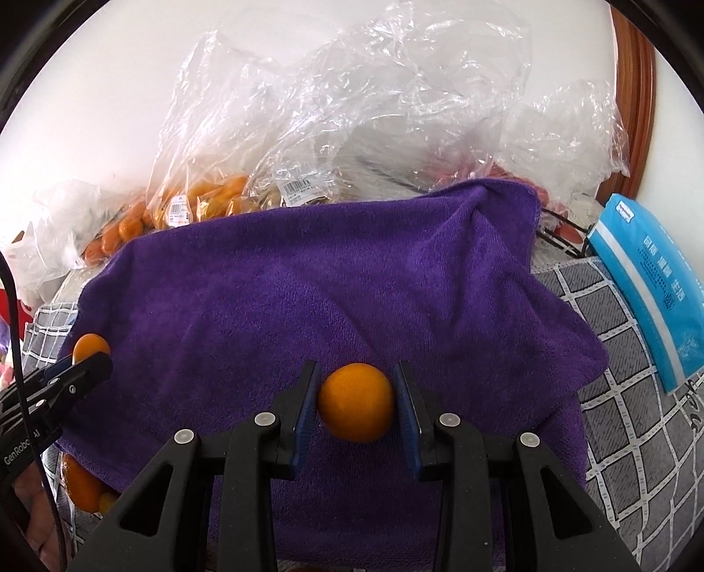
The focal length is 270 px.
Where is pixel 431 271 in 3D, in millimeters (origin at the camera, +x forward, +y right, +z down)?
(170, 48, -18)

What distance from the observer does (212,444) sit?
6.7 centimetres

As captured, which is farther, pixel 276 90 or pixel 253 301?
pixel 276 90

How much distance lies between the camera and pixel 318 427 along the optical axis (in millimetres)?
117

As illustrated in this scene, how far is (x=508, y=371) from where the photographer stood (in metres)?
0.11

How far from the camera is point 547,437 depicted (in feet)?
0.26

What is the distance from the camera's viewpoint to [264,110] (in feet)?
0.72

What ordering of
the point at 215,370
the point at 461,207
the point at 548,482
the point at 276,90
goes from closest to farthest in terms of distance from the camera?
the point at 548,482 < the point at 215,370 < the point at 461,207 < the point at 276,90

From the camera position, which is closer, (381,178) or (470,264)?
(470,264)

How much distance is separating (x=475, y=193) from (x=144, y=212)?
41.1 centimetres

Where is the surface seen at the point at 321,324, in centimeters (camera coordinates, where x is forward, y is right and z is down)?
(15.5, -2.0, 1.4)

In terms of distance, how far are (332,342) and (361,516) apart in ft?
0.30

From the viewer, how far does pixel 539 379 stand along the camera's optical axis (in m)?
0.09

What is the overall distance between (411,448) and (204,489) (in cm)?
6.4

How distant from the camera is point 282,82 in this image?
0.20m

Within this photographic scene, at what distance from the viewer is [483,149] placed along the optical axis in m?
0.17

